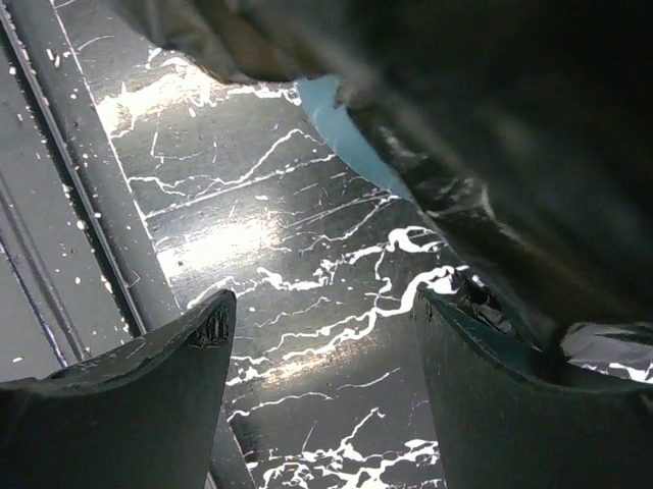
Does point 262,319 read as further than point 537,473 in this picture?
Yes

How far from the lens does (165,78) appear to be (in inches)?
11.05

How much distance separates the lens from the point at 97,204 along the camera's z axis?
0.983 ft

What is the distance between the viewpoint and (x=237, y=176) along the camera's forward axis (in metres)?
0.294

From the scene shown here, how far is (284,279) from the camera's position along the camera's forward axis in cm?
30.8

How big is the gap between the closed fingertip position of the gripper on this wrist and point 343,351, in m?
0.182

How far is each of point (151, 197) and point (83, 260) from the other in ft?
0.239

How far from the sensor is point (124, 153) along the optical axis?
0.289 m

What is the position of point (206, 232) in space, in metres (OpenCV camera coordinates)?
(-0.093, -0.012, 0.301)

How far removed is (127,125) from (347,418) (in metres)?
0.284

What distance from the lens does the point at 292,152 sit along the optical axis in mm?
292

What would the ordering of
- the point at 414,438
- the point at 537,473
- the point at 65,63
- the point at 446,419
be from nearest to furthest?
the point at 537,473
the point at 446,419
the point at 65,63
the point at 414,438

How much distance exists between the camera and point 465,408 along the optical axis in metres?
0.097

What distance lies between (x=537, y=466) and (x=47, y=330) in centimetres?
35.2

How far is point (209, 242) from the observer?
302 millimetres

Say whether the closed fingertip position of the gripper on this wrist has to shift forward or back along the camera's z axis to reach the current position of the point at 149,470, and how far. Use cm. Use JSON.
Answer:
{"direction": "back", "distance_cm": 7.1}

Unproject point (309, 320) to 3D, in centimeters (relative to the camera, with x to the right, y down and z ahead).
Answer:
(-1.6, 5.6, 31.4)

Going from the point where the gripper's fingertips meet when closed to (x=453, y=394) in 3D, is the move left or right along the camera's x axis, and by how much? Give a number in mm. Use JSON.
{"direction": "right", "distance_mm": 35}

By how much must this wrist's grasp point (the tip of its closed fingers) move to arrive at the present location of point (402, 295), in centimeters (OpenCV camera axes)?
(5.8, 1.7, 16.3)

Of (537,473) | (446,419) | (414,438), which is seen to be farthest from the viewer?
(414,438)

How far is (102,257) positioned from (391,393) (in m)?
0.253

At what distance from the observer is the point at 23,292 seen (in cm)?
30.2

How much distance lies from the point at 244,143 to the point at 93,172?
11.6cm

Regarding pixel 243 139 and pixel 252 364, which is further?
pixel 252 364

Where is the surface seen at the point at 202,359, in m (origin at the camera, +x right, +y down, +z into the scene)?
(-0.035, 0.030, 0.109)

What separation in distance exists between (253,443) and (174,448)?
0.892ft
